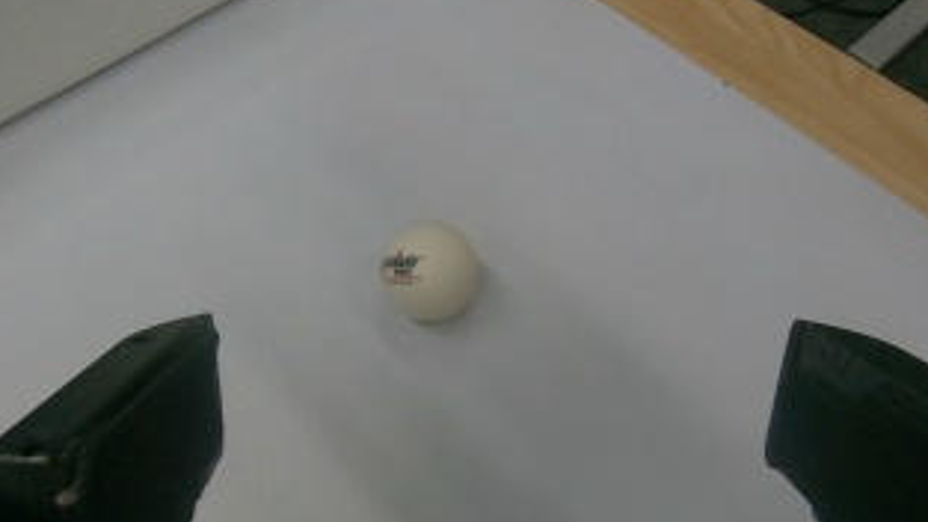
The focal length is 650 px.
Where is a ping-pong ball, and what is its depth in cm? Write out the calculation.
Location: (431, 274)
Opposite edges: (404, 233), (457, 312)
Size in pixels = sqrt((457 - 404)^2 + (312 - 233)^2) = 95 px
Physical size ≈ 3.7 cm
Distance from the camera = focal length * physical size / size in pixels = 650 * 3.7 / 95 = 25.3 cm
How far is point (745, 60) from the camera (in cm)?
37.4
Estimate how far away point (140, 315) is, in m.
0.272
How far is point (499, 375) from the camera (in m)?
0.266
